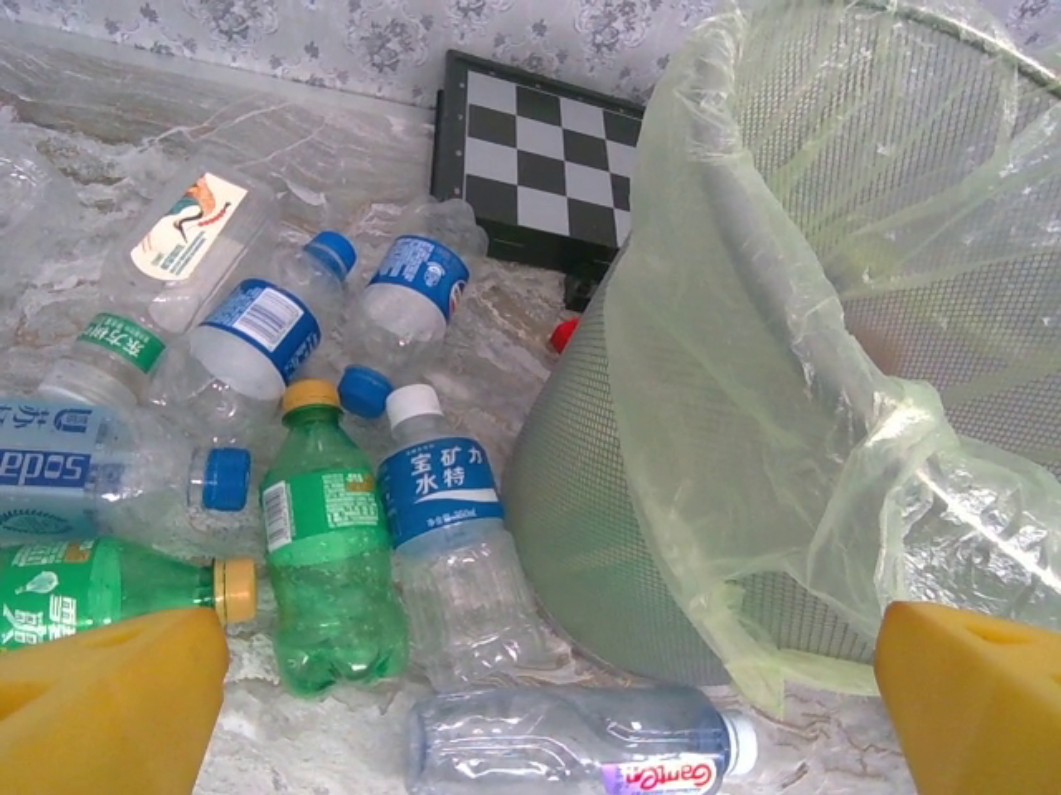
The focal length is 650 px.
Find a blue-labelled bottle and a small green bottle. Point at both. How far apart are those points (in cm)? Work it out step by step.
Blue-labelled bottle: pixel (476, 628), depth ~ 31.0 cm
Small green bottle: pixel (343, 630), depth ~ 29.2 cm
Difference in the image plane ~ 5.8 cm
Depth difference = 31.0 - 29.2 = 1.8 cm
Distance = sqrt(difference in the image plane**2 + depth difference**2) = sqrt(5.8**2 + 1.8**2) = 6.1 cm
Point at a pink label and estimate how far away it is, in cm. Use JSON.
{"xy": [665, 770], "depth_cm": 31.3}
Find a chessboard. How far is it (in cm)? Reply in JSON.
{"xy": [536, 149], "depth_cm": 51.4}
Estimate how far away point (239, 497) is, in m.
0.327
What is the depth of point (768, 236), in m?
0.147
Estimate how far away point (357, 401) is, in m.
0.373
